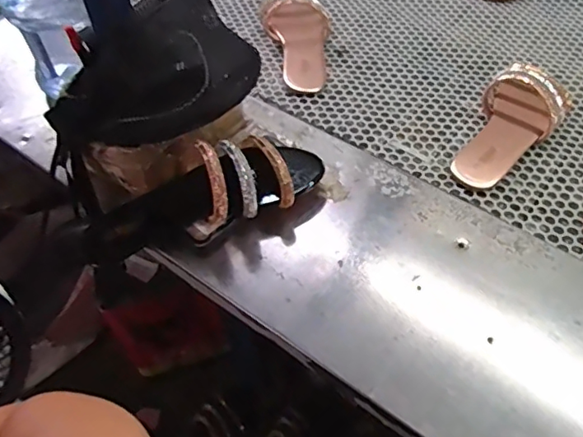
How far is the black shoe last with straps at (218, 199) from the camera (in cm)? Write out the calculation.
Edge pixels: (86, 256), (318, 156)
Real size ≈ 25.9 cm
Size in pixels = √((318 − 86)² + (256 − 156)²) = 253 px
Focal length ≈ 530 px
Distance from the camera = focal length × real size ÷ size in pixels = 530 × 25.9 ÷ 253 = 54.3 cm
